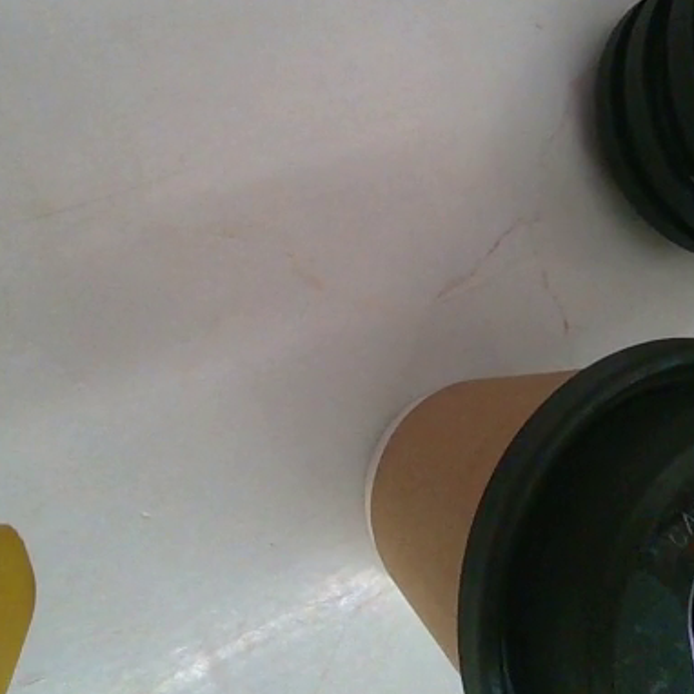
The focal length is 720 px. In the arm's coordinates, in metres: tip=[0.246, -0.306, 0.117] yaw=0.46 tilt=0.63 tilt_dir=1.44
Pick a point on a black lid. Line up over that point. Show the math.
Black lid: at (596, 622)
Where the gripper would land: (238, 454)
Error right in the picture ≈ 0.030 m
Error up in the picture ≈ -0.011 m
Picture right, in the arm's axes = (cos(yaw), sin(yaw)) = (cos(0.46), sin(0.46)) = (0.896, 0.444)
Picture up, in the arm's axes = (-sin(yaw), cos(yaw)) = (-0.444, 0.896)
Move = error right × picture right + error up × picture up = 0.030 × (0.896, 0.444) + (-0.011) × (-0.444, 0.896) = (0.032, 0.003) m
Target = tip + move = (0.246, -0.306) + (0.032, 0.003) = (0.278, -0.303) m
Length of the move = √(0.032² + 0.003²) = 0.032 m
Lined up before the move (within 0.02 m)? 0.032 ≥ 0.02, so no
